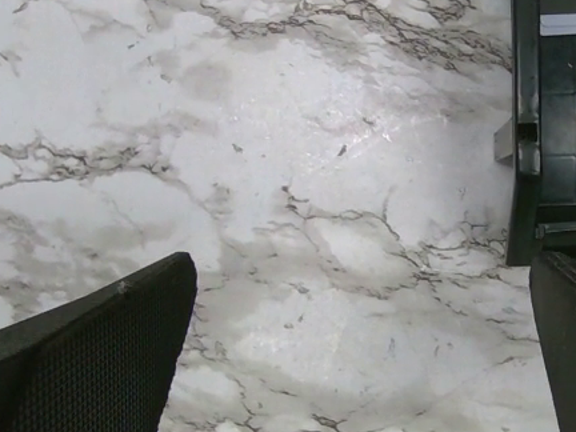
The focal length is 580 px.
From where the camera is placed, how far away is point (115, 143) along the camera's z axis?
32.9 cm

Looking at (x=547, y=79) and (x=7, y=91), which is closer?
(x=547, y=79)

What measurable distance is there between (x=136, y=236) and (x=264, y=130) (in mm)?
90

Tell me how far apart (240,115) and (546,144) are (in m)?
0.158

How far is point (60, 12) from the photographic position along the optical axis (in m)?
0.334

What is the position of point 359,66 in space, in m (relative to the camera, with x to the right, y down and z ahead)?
(0.037, -0.077, 0.293)

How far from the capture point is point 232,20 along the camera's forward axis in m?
0.309

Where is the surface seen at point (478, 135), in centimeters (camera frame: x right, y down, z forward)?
(9.6, -4.1, 27.9)

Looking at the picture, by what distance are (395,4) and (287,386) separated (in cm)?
20.6

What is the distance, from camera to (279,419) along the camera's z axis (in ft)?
1.024

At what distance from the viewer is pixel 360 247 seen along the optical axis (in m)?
0.297

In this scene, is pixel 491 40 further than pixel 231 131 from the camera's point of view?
No

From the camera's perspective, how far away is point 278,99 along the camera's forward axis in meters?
0.305

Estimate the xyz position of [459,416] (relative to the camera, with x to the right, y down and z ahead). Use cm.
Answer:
(8.7, 10.3, 28.8)

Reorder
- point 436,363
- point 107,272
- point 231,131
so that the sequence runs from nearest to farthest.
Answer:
point 436,363
point 231,131
point 107,272

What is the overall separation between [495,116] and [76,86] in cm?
22.4

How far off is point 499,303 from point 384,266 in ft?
0.200

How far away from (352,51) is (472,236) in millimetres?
113

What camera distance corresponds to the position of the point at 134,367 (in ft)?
0.395

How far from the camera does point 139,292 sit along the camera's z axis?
12.3cm

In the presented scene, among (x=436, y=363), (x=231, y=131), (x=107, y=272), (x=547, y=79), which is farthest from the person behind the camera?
(x=107, y=272)

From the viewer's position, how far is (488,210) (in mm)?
279
